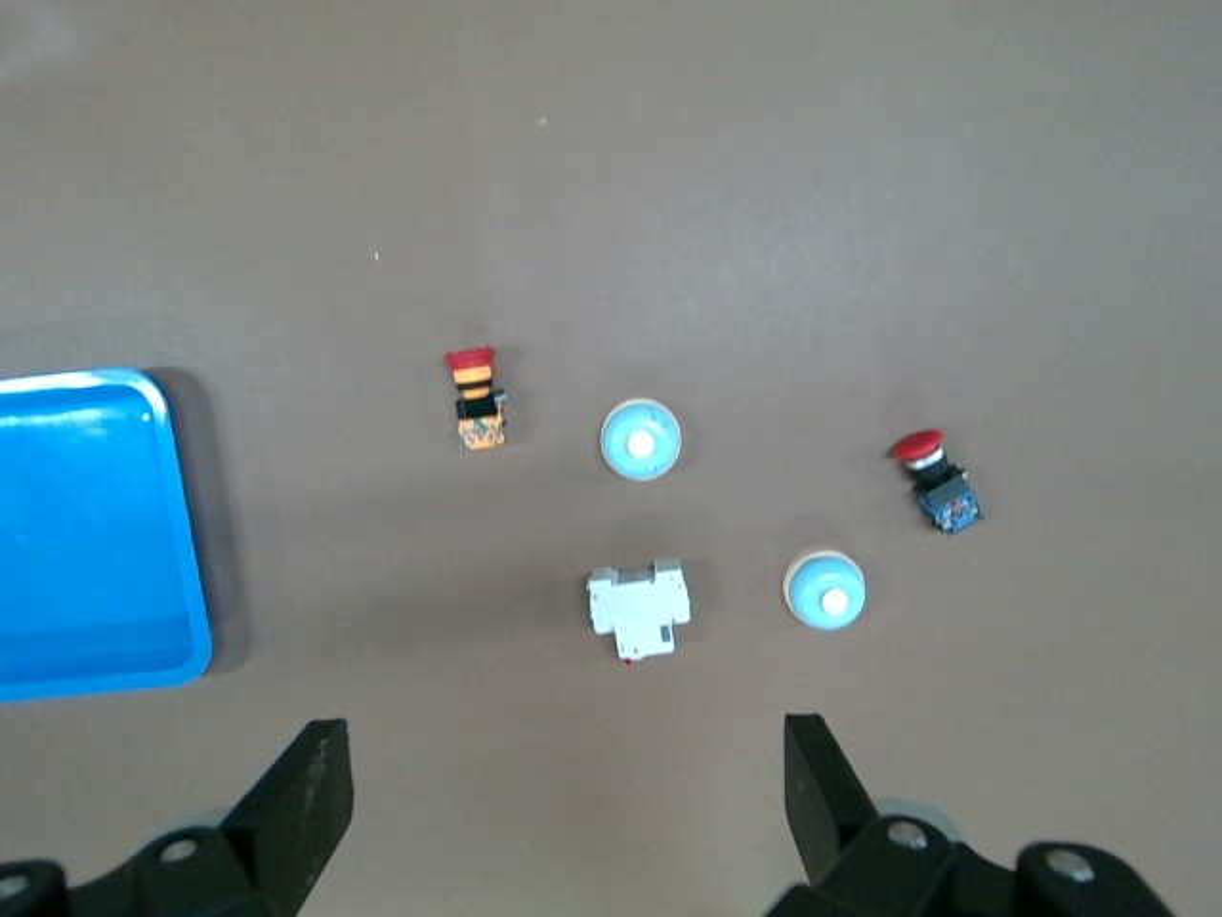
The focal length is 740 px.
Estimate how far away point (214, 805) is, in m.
0.654
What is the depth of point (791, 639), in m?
0.617
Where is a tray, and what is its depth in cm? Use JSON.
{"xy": [104, 612], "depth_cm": 62.9}
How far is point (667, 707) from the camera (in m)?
0.628
